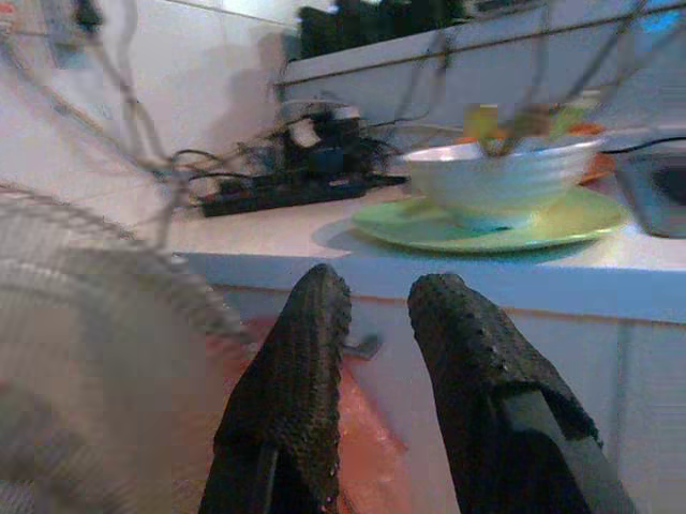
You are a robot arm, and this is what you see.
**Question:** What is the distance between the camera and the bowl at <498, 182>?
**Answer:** The bowl at <498, 182> sits about 315 mm away.

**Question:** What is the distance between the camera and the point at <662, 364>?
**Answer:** The point at <662, 364> sits about 287 mm away.

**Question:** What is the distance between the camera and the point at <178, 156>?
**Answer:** The point at <178, 156> sits about 720 mm away.

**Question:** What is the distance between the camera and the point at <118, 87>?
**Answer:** The point at <118, 87> sits about 631 mm away.

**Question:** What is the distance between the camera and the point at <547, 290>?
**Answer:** The point at <547, 290> sits about 298 mm away.

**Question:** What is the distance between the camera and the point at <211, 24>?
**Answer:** The point at <211, 24> sits about 790 mm away.

